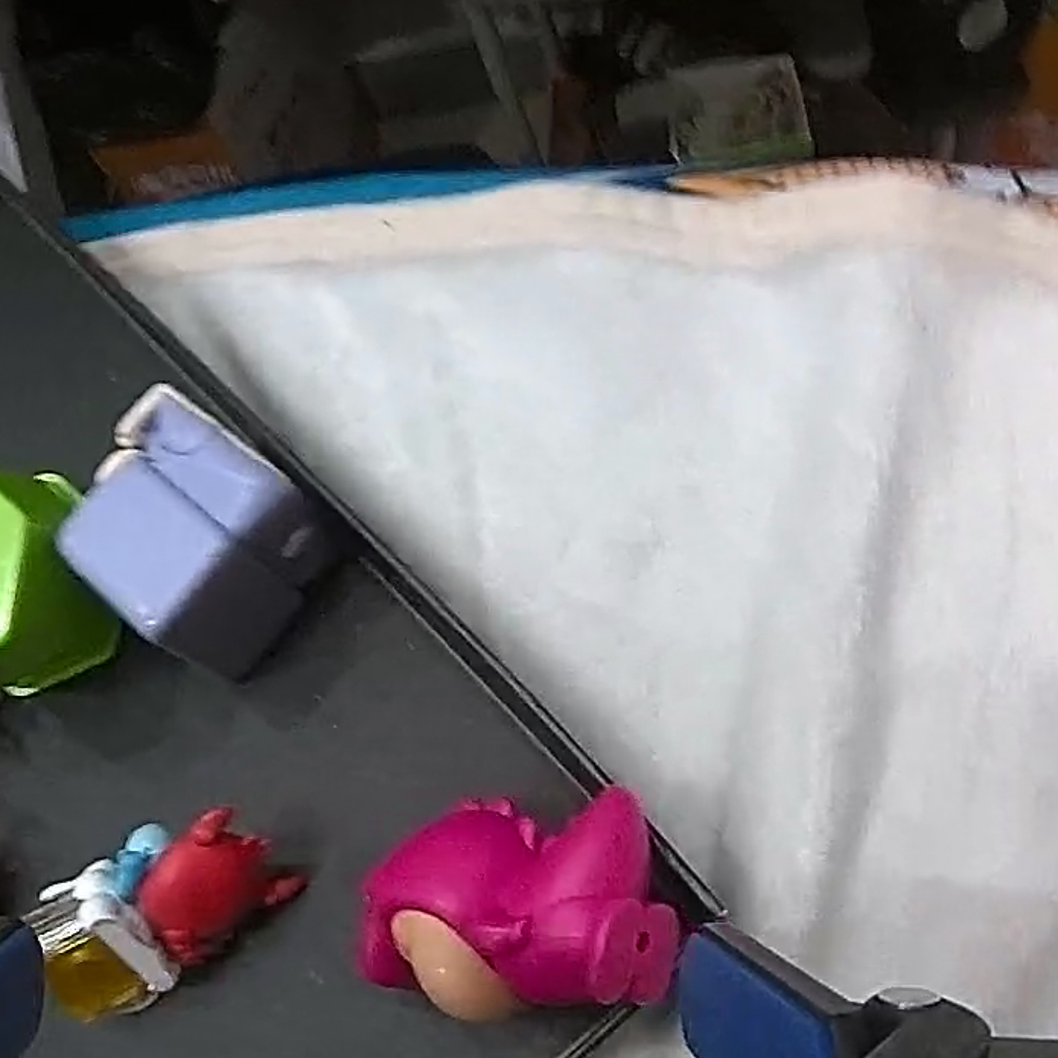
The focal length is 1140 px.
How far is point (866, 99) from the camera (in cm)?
49.5
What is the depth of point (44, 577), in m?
0.230
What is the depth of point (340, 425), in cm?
25.1
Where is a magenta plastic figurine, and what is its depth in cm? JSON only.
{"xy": [518, 914], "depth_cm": 18.0}
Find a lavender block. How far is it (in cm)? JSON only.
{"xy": [198, 556], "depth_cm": 21.6}
